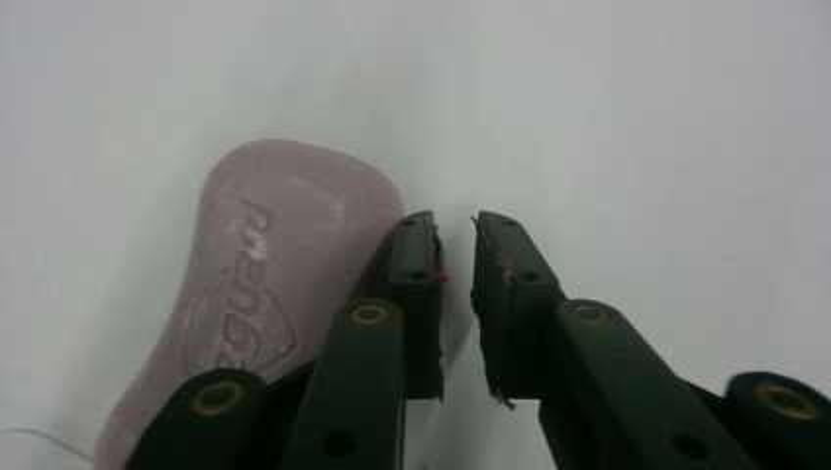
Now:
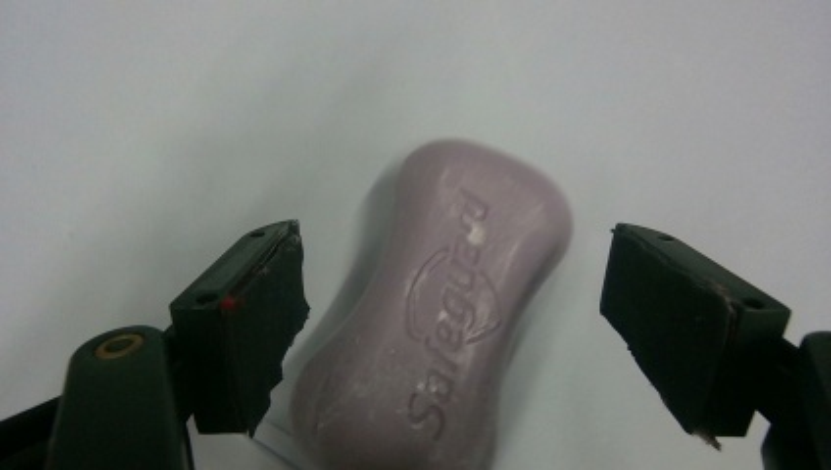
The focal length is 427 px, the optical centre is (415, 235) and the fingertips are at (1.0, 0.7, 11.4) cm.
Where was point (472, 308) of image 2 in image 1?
[256, 332]
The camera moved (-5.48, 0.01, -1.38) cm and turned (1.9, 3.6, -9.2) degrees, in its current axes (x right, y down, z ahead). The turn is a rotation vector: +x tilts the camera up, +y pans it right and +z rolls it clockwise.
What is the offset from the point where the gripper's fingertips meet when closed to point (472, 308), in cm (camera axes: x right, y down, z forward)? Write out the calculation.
In image 1: (256, 332)
Lens distortion: small
Without the rotation = (256, 332) rotated by (-1.9, -3.6, 9.2) degrees = (208, 320)
Shift in x = 208 − 472 = -264 px
Pixels from centre = 208 − 415 = -207 px
Depth = (focal length × move right − pixels from centre × move ahead) / shift = (427 × (-5.48) − (-207) × (-1.38)) / (-264) = (-2339.96 − 285.66) / (-264) = -2625.62 / (-264) = 9.9 cm
Right of the camera = (x − centre x) × depth / focal length = (472 − 415) × 9.9 / 427 = 1.3 cm
Down from the camera = (y − centre y) × depth / focal length = (308 − 235) × 9.9 / 427 = 1.7 cm
Offset = (right, down, depth) − fingertips = (1.3, 1.7, 9.9) − (1.0, 0.7, 11.4) = (0.3, 1.0, -1.5) cm
Between the fingers? yes
